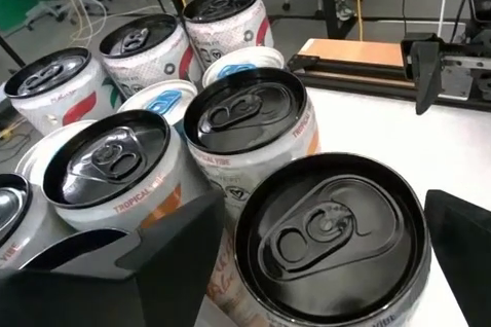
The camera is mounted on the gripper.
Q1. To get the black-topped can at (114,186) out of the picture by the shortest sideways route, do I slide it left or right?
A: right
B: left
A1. B

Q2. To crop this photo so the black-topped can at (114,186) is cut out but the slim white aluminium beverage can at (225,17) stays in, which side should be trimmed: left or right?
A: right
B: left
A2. B

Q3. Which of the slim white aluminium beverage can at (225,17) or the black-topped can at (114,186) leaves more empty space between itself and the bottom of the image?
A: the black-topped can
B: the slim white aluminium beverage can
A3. B

